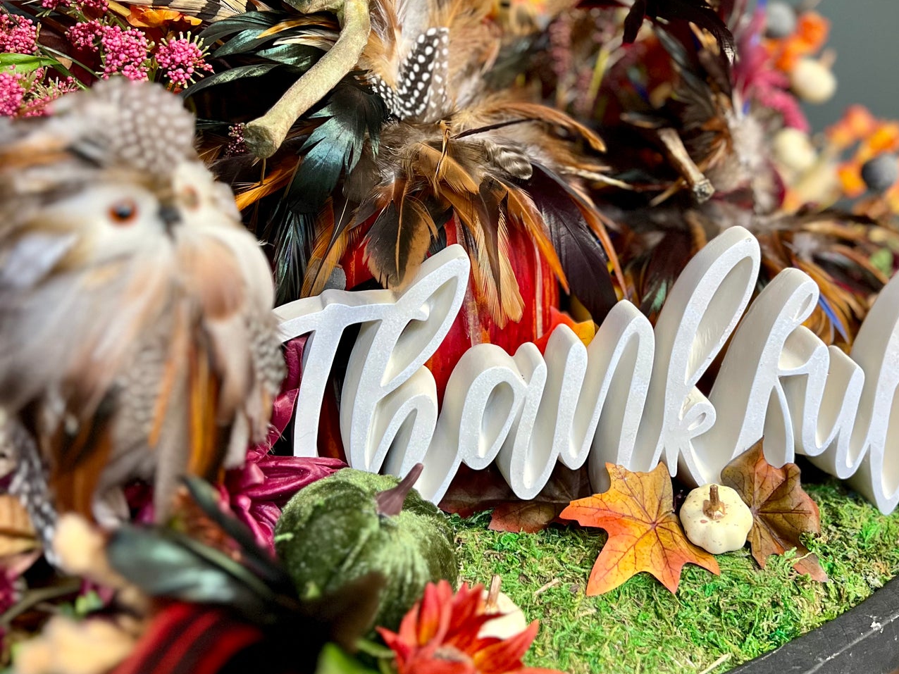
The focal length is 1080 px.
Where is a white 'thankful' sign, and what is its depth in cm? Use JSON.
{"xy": [630, 379], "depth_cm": 52.6}
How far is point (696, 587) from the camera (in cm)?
52.7
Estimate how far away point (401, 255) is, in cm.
50.3
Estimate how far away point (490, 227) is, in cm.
53.0
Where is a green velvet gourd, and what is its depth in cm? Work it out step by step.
Position in the image: (366, 539)
Edges: (278, 522), (455, 557)
Apparent size = sqrt((455 - 278)^2 + (557 - 522)^2) = 180 px
Physical size: about 7.2 cm
Distance = focal length * physical size / apparent size = 1080 * 7.2 / 180 = 43.2 cm
